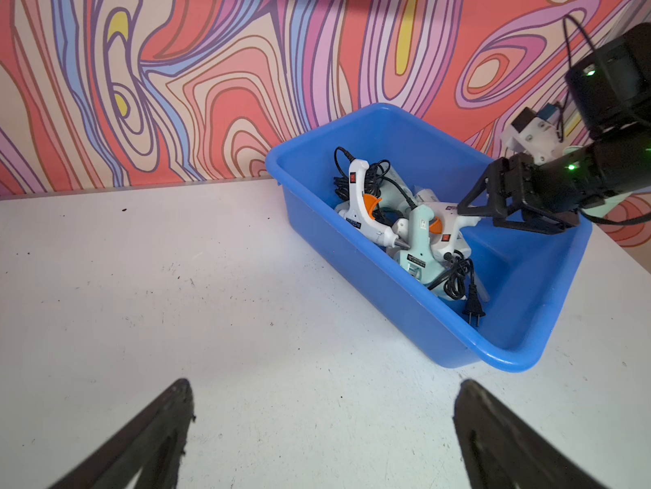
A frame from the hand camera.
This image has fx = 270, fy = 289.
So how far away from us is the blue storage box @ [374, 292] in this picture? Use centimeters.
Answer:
Its depth is about 37.6 centimeters.
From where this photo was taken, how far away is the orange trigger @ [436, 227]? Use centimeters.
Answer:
42.9 centimeters from the camera.
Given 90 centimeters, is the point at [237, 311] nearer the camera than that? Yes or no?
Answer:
yes
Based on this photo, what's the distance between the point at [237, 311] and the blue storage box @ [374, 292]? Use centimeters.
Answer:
They're about 19.1 centimeters apart.
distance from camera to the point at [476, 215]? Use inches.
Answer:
Maybe 14.8 inches.
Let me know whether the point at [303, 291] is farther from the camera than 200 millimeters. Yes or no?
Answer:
yes
